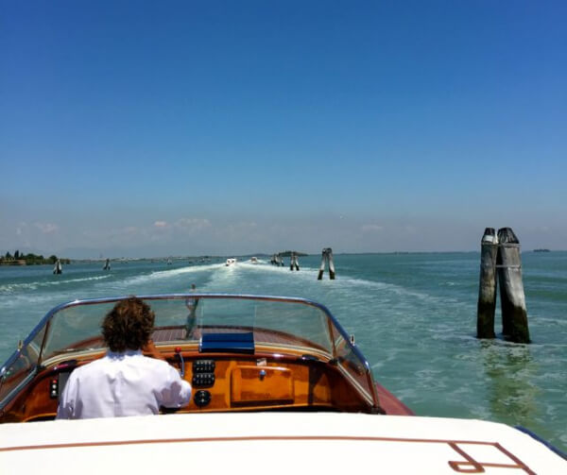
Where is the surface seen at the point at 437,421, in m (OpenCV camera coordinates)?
(0.50, 0.60, 1.58)

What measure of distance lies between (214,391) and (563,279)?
34717 mm

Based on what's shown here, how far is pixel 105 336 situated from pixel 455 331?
10.8 meters

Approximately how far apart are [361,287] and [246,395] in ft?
77.2

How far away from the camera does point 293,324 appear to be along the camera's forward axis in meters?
3.92

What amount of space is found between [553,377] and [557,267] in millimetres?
54486

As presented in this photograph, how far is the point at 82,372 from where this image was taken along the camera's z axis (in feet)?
7.24

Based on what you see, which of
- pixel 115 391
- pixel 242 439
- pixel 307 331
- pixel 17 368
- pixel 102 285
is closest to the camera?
pixel 242 439

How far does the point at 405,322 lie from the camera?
13266 mm

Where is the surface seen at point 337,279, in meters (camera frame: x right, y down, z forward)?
(3.88, 3.04, 34.66)

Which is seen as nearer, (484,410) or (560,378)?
(484,410)

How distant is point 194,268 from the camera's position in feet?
183

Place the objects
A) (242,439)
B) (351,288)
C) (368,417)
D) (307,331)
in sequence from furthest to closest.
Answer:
(351,288) → (307,331) → (368,417) → (242,439)

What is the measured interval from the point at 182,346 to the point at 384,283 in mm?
27105

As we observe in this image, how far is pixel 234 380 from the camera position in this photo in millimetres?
3578

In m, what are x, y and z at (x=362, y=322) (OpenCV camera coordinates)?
(2.15, 2.32, 13.24)

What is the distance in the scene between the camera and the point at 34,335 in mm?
3232

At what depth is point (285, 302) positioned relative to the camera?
142 inches

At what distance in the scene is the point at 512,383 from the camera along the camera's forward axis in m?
7.22

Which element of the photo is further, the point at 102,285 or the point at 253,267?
the point at 253,267

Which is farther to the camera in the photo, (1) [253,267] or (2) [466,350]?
(1) [253,267]

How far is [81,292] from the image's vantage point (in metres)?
25.5

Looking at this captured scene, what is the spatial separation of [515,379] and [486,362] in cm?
109
